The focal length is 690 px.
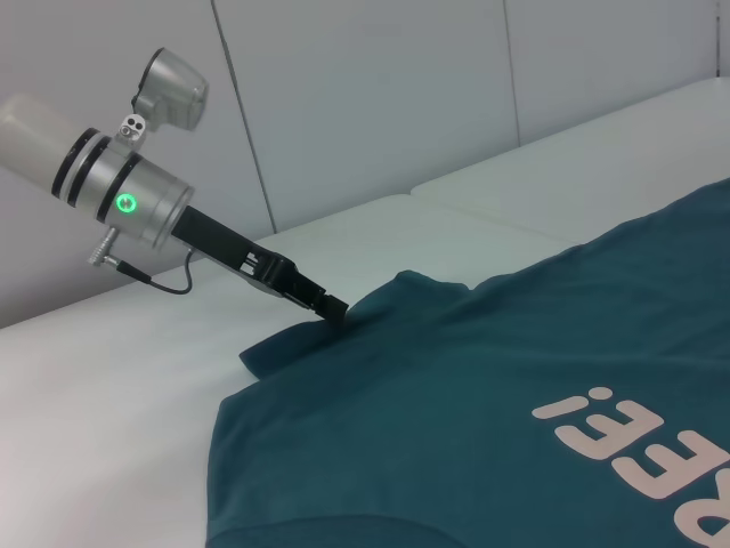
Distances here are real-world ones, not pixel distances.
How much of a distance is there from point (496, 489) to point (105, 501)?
0.242 meters

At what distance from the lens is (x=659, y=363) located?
43.7cm

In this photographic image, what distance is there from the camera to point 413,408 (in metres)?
0.445

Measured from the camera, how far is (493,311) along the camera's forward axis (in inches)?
21.45

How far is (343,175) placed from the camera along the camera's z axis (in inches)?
35.78

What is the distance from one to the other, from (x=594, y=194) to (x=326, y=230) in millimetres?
311

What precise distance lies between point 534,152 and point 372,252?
1.112ft

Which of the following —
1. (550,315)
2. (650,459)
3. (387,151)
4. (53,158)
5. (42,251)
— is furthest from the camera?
(387,151)

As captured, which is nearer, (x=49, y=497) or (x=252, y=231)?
(x=49, y=497)

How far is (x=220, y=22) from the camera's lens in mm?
793

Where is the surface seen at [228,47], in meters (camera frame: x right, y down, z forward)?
(-0.165, -0.265, 0.805)

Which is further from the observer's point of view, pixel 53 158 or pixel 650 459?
pixel 53 158

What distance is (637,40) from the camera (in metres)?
1.036

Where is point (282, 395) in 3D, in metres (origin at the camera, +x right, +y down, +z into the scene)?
(-0.063, 0.084, 0.487)

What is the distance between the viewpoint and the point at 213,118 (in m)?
0.822

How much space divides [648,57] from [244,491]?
93.7 centimetres

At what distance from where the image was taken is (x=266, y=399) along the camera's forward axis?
488mm

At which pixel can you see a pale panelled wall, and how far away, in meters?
(376, 103), 0.897 meters
